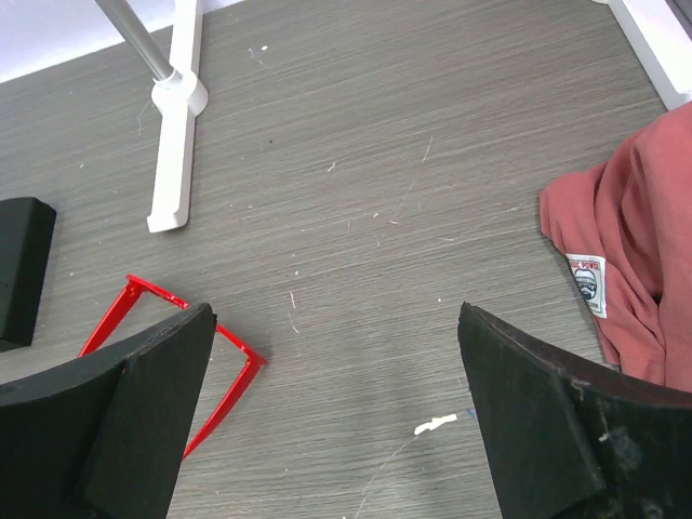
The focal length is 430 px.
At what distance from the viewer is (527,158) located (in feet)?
1.189

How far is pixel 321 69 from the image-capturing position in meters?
0.467

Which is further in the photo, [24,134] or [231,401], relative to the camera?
[24,134]

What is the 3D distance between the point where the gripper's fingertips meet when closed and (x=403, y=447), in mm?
189

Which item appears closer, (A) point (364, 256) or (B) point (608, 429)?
(B) point (608, 429)

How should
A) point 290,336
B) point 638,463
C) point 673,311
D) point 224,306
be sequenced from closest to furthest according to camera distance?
point 638,463 → point 673,311 → point 290,336 → point 224,306

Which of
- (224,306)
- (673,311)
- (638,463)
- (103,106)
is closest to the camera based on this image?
(638,463)

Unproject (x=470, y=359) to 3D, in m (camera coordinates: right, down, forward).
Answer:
(0.042, 0.031, 0.136)

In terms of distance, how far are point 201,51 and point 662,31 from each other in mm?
488

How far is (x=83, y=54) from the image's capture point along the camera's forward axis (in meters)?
0.600

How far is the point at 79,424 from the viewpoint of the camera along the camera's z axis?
0.247 ft

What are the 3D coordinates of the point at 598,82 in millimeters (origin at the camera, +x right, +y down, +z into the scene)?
(230, -162, 375)

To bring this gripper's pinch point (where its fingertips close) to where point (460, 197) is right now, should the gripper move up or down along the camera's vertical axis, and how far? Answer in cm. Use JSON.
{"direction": "up", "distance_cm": 7.5}

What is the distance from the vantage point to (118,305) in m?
0.372

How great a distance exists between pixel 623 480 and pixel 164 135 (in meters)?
0.483

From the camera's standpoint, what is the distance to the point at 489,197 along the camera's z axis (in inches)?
14.04

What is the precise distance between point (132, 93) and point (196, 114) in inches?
4.72

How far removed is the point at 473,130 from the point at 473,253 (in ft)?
0.407

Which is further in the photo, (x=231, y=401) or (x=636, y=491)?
(x=231, y=401)

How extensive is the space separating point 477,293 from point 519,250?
0.049 meters

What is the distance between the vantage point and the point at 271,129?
17.65 inches

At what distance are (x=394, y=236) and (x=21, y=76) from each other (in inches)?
24.42

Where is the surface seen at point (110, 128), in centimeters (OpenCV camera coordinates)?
(-28.1, -16.7, 51.5)

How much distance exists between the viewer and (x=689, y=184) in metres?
0.242

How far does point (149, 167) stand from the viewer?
1.545 feet

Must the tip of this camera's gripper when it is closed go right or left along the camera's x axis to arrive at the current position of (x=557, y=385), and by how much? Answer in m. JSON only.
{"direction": "right", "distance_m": 0.045}

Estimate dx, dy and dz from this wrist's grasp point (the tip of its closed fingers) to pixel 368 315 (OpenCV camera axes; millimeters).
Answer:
(25, 23, 192)
